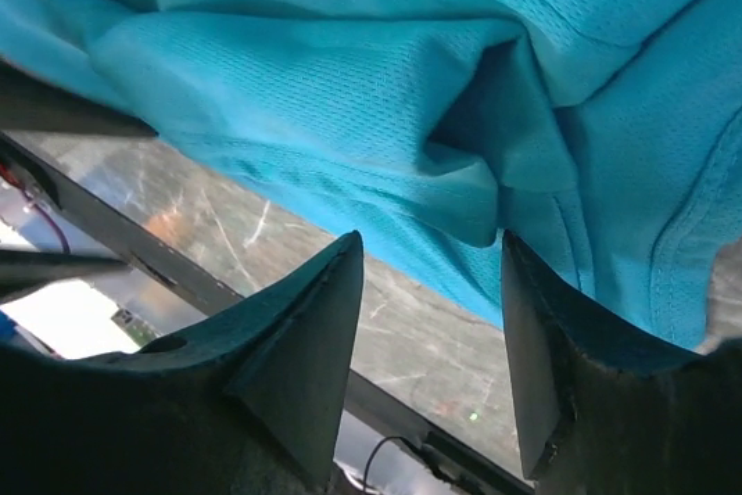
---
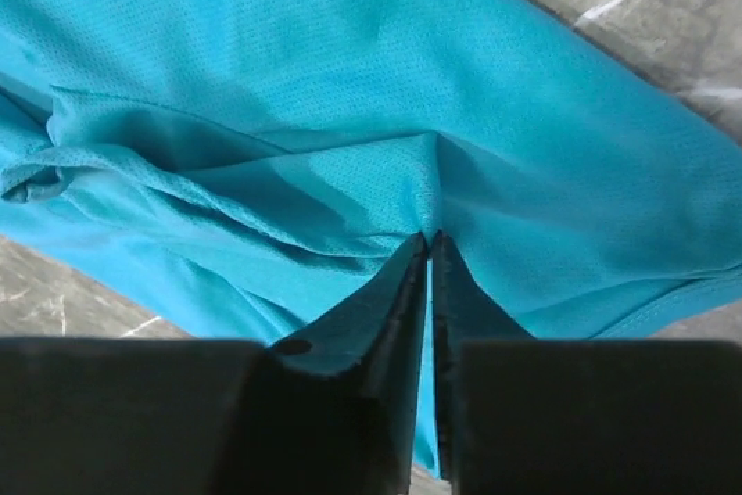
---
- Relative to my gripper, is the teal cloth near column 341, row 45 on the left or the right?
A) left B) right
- A) left
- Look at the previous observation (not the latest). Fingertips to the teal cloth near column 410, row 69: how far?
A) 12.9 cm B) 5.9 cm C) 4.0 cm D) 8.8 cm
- B) 5.9 cm
